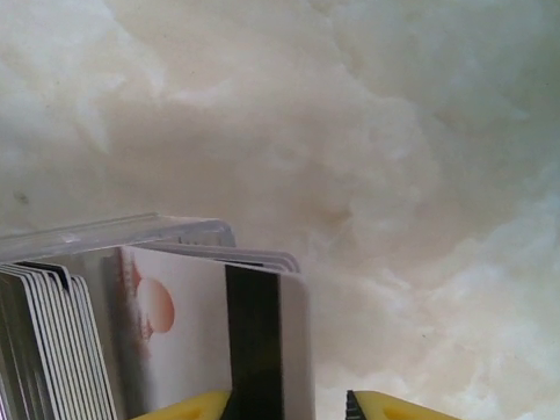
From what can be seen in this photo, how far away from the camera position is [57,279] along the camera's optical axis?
3.60 inches

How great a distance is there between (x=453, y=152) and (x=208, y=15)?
99 mm

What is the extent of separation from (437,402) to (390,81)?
0.12 metres

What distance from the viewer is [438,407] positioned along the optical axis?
173 millimetres

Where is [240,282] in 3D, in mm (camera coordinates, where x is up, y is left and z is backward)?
(-13, 7, -83)

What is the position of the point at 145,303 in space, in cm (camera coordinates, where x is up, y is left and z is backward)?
(-2.0, 2.9, -9.8)

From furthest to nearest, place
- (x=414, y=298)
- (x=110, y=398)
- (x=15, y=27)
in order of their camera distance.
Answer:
(x=414, y=298)
(x=15, y=27)
(x=110, y=398)

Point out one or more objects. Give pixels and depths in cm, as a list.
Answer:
- end card [257, 363]: 8.1 cm

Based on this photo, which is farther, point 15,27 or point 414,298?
point 414,298

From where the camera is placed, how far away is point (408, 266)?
6.63 inches

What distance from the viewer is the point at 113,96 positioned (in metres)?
0.15

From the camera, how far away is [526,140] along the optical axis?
17.2cm

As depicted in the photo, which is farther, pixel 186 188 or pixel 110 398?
pixel 186 188

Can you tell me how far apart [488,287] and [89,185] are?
15.0 cm

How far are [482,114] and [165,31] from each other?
0.12 m

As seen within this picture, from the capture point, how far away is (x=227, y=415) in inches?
3.09

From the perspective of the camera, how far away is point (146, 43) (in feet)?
0.51

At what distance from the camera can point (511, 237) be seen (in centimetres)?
17.3
